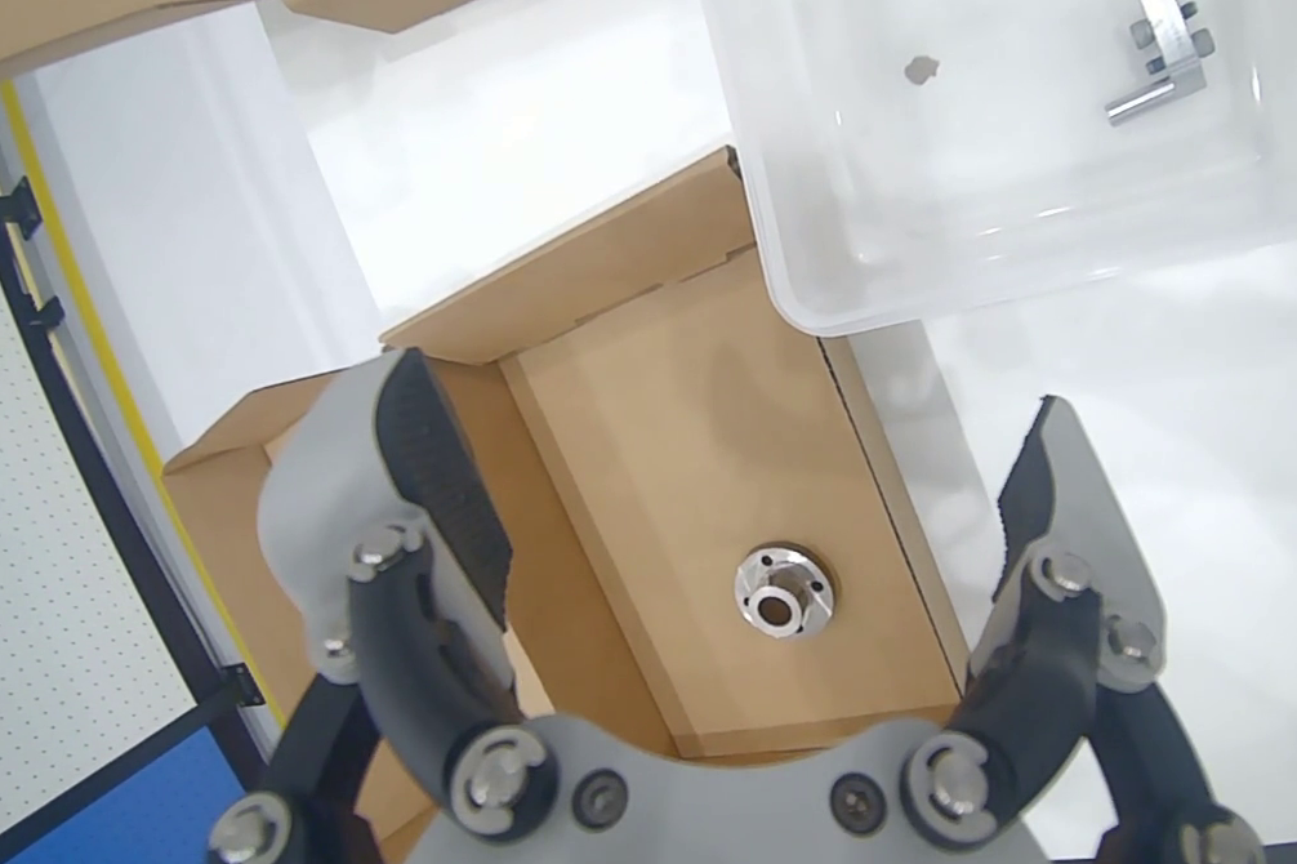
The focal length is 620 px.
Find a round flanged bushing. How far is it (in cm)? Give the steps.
Position in the image: (787, 596)
Endpoints: (776, 544), (792, 639)
Size in the image = √((792 - 776)² + (639 - 544)²) = 96 px
True size ≈ 4.9 cm
Distance from the camera = focal length × true size / size in the image = 620 × 4.9 / 96 = 31.6 cm
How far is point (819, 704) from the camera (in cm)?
34.6
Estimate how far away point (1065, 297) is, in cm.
26.1
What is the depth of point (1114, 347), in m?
0.259
